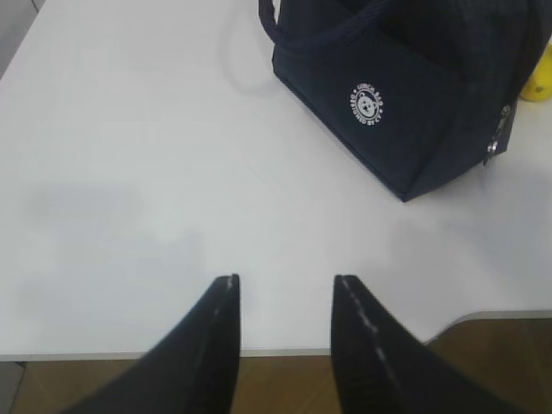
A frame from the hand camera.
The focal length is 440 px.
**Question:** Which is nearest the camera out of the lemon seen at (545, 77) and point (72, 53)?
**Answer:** The lemon seen at (545, 77), by the look of it.

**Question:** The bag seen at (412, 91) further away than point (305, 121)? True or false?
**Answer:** False.

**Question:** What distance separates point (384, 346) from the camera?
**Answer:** Close to 8.3 centimeters.

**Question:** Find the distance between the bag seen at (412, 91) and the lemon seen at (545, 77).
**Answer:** 18.4 centimeters

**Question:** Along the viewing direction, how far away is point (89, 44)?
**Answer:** It's about 49.3 centimeters away.

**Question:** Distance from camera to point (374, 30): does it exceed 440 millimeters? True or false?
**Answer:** False.

